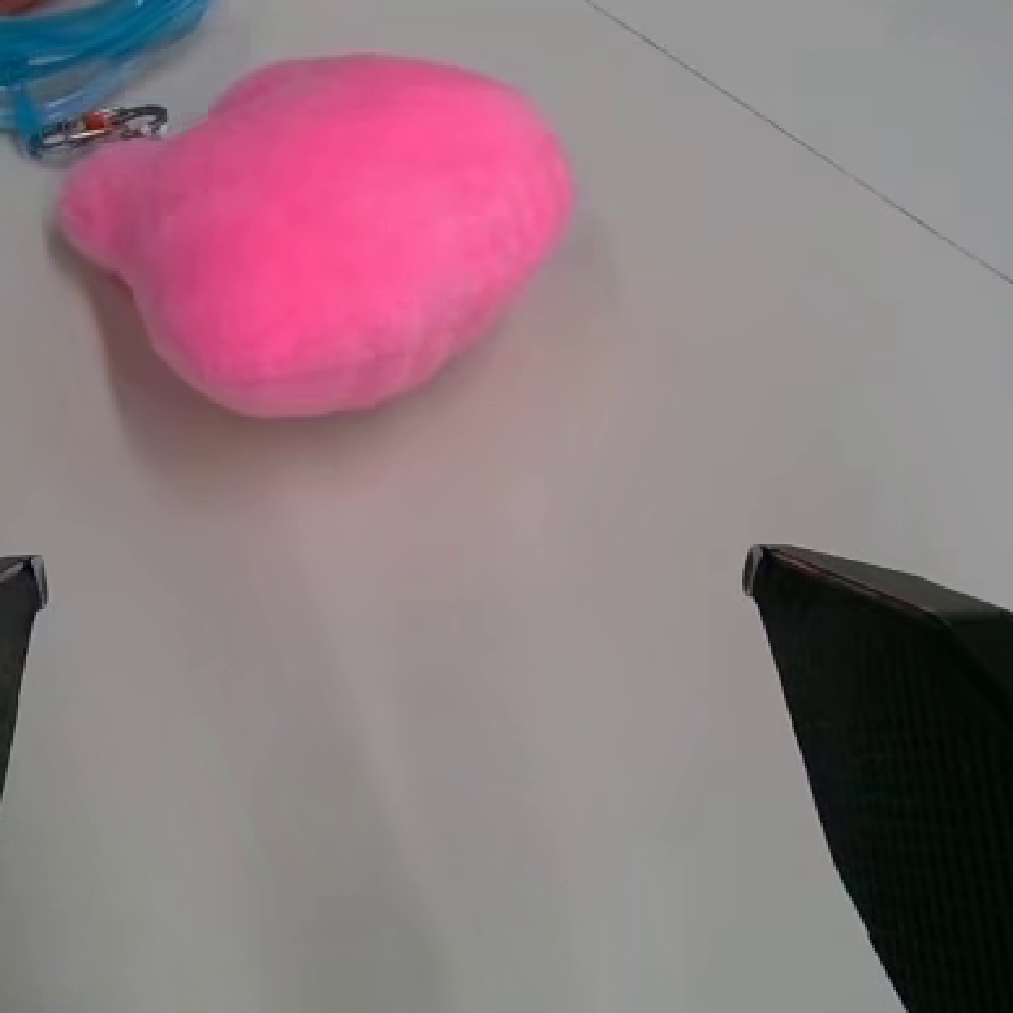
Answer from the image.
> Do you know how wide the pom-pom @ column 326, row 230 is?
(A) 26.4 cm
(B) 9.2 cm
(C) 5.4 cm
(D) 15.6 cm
(B) 9.2 cm
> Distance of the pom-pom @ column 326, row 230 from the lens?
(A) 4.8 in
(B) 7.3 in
(B) 7.3 in
